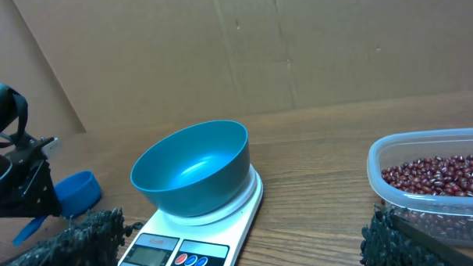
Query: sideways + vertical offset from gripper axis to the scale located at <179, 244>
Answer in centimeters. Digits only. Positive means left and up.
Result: [8.6, -19.0]
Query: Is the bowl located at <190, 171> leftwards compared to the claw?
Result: Yes
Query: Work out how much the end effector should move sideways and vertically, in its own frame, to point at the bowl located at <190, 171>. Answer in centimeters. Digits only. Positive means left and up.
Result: [9.7, -16.4]
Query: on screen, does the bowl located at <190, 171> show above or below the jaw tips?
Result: Above
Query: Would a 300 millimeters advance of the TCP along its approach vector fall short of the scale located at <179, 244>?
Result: No
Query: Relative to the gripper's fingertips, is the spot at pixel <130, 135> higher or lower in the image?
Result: Higher
